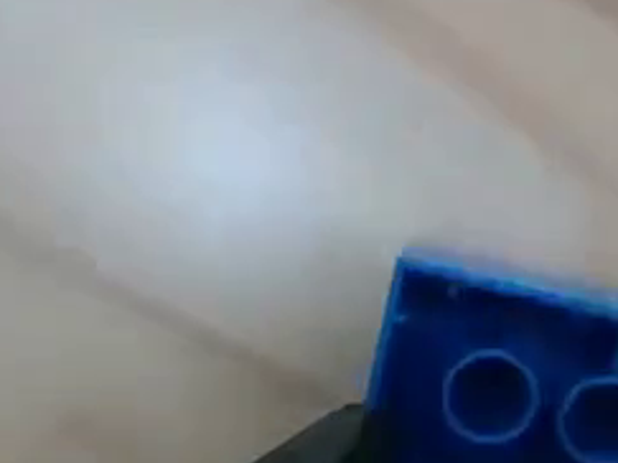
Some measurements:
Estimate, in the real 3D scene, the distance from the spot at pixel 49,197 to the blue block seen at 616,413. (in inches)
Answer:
3.4 in
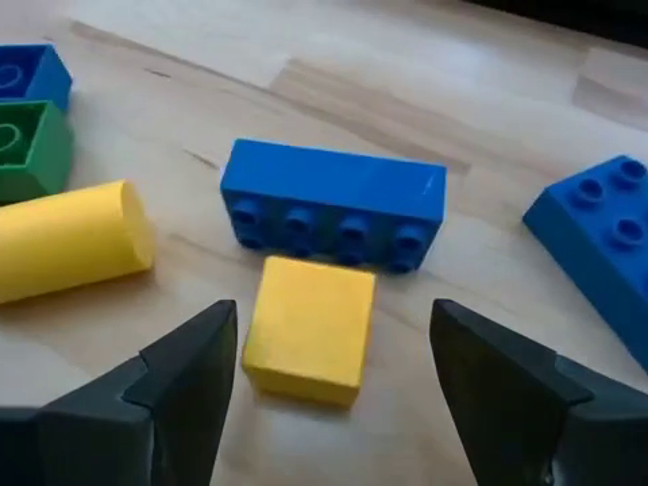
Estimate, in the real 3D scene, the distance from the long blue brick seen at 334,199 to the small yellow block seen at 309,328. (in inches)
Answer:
1.5 in
